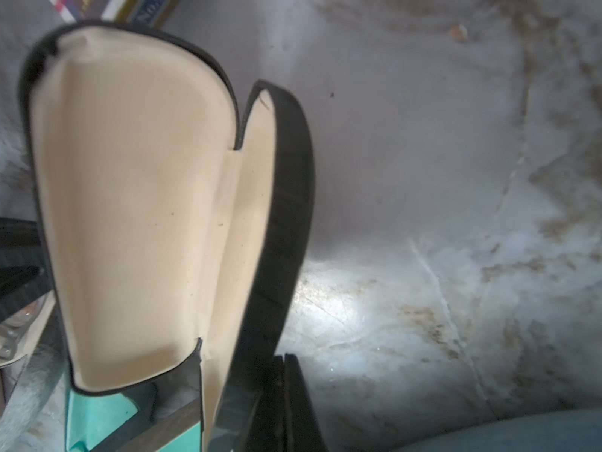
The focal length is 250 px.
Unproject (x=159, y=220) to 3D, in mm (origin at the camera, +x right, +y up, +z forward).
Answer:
(-54, 2, 92)

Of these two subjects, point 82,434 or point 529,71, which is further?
point 82,434

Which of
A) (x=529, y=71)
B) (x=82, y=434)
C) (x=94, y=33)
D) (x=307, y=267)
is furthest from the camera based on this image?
(x=82, y=434)

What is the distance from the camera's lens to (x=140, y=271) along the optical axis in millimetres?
98

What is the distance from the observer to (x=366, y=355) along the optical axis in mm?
134

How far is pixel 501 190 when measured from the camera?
0.318 ft

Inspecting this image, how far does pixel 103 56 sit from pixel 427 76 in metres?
0.097

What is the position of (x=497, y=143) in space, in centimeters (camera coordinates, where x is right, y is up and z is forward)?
(6.7, 2.7, 9.2)

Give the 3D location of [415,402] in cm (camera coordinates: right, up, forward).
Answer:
(6.0, -8.7, 13.8)

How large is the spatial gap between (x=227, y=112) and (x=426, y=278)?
10.1 centimetres

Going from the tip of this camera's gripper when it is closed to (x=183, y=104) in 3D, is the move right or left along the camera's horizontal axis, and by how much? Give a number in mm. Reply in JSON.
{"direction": "left", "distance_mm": 31}

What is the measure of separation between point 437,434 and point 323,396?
62 mm

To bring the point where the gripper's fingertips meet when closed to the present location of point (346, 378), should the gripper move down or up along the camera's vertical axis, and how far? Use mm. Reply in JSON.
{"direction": "down", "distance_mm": 28}

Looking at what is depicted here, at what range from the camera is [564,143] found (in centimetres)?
8.9

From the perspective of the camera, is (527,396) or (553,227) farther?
(527,396)

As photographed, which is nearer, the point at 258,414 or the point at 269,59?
the point at 258,414

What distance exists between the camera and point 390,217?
0.108m

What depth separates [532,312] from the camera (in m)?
0.110

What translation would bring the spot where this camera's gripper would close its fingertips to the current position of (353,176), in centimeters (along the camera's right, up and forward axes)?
(2.7, 6.9, 1.0)

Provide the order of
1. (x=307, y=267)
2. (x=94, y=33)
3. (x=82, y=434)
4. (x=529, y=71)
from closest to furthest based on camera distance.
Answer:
1. (x=94, y=33)
2. (x=529, y=71)
3. (x=307, y=267)
4. (x=82, y=434)

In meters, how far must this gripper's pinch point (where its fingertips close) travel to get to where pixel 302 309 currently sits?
0.039

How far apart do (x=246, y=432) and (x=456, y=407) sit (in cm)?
12.2

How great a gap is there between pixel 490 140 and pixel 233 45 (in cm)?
9.9

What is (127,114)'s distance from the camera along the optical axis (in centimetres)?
7.1

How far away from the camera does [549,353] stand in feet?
0.377

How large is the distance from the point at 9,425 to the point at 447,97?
0.870 ft

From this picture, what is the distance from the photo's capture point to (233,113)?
3.21 inches
